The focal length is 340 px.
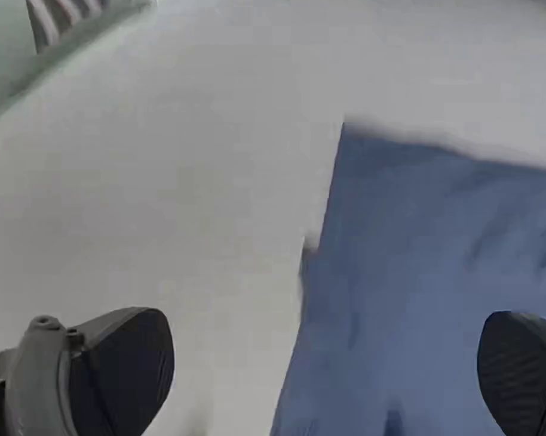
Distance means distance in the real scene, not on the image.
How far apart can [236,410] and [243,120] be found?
0.901 ft

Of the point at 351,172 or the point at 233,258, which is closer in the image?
the point at 233,258

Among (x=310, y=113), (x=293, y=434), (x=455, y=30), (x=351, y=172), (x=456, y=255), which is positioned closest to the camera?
(x=293, y=434)

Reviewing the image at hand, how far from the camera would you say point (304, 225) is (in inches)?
10.71

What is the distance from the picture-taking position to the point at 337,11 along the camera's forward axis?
54.6cm

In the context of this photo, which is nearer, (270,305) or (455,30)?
(270,305)

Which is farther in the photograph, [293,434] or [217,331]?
[217,331]

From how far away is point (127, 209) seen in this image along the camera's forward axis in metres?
0.290

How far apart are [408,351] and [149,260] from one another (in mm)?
200

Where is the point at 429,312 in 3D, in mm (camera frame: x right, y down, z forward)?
(107, 70, 218)

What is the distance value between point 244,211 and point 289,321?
0.329 ft

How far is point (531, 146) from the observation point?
1.018 feet

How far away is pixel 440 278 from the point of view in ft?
0.760

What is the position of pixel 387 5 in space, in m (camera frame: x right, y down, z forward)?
(0.229, -0.440, 0.577)

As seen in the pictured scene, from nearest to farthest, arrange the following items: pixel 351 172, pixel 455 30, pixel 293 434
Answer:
pixel 293 434
pixel 351 172
pixel 455 30

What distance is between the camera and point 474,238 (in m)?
0.248

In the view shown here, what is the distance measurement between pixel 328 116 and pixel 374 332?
23.4 cm

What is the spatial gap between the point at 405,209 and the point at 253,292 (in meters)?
0.143

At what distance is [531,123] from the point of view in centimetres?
33.5

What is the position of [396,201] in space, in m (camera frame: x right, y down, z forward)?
(0.105, -0.012, 0.278)

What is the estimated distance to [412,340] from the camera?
0.208 meters

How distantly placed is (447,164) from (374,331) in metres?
0.184

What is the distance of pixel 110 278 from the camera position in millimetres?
251
